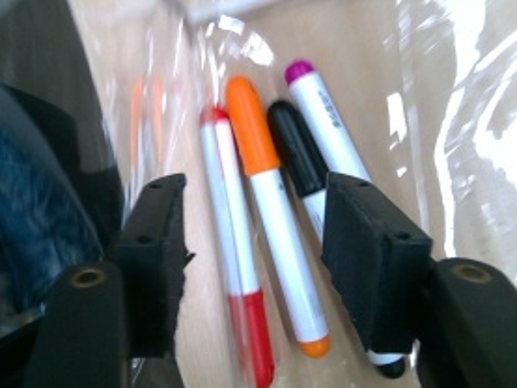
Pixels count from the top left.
[request] Along its longest axis, how long is the marker at column 247, row 116, in millimetres? Leave out the unit.
[reply] 134
[request] How wide is the marker at column 247, row 116, so I know how far to open the claw, in millimetres? Leave out the unit.
[reply] 14
